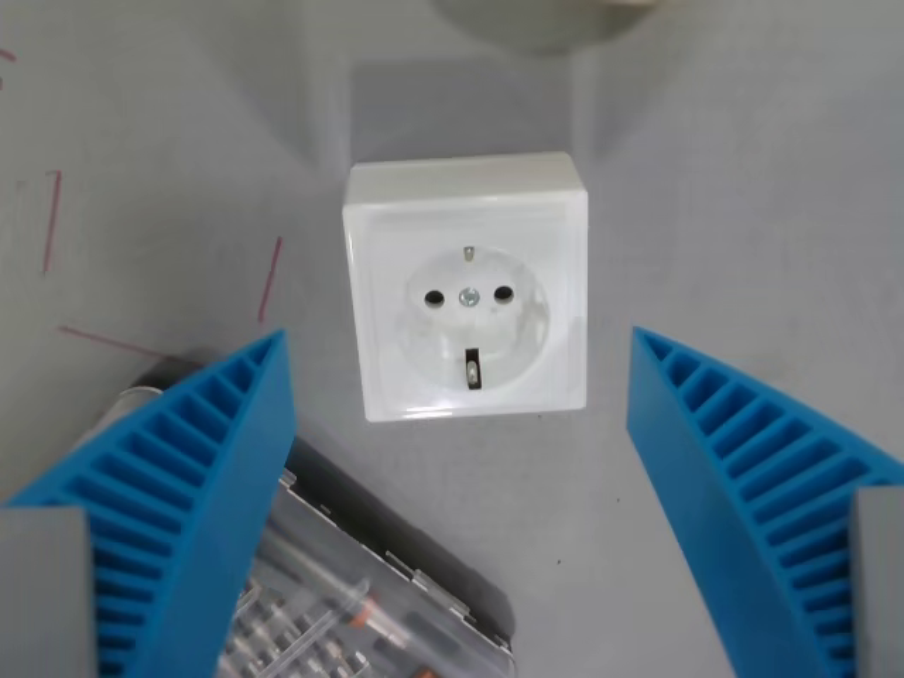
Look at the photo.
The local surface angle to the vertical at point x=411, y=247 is 89°.
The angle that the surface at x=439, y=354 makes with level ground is 63°.
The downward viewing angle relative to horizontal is 67°.
